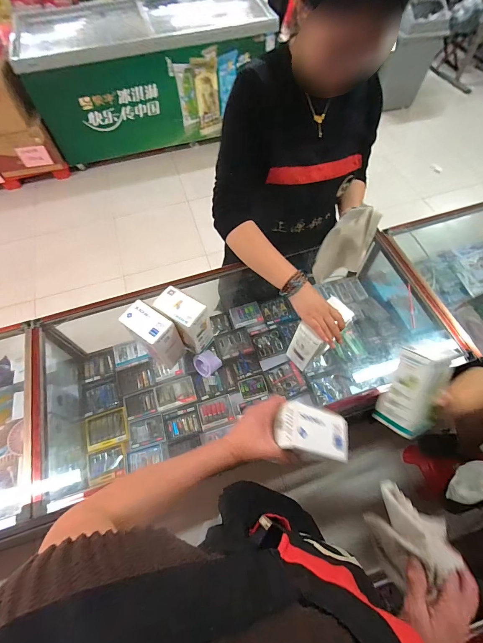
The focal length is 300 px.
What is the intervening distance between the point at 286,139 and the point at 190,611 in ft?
2.695

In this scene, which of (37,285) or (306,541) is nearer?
(306,541)

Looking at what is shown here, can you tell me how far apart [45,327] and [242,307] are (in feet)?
2.280

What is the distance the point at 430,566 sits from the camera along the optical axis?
0.373 metres

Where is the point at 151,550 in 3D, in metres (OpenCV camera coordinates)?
(-0.065, 0.166, 0.220)

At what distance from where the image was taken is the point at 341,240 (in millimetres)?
773

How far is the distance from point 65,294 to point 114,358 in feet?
4.083

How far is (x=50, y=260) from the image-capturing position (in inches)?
82.79

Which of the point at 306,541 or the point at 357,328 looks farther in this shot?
the point at 357,328

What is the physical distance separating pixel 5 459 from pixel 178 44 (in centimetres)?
252.4

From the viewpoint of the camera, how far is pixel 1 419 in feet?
3.155

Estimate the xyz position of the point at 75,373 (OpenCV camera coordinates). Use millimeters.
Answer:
(-622, 196, 1130)

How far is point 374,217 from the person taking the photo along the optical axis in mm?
784

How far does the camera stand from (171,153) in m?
2.542

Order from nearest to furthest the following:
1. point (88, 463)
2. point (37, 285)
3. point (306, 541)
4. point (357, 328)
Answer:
point (306, 541), point (88, 463), point (357, 328), point (37, 285)

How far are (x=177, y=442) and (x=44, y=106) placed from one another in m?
2.444

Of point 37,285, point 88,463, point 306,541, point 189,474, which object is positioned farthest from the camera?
point 37,285

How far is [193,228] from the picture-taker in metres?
2.277

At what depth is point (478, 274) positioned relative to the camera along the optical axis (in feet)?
4.229

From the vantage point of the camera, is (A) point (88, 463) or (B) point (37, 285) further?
(B) point (37, 285)

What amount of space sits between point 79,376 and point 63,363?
7.2cm

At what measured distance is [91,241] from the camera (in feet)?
7.132

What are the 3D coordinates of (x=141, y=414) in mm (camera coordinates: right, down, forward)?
(-349, 324, 1057)
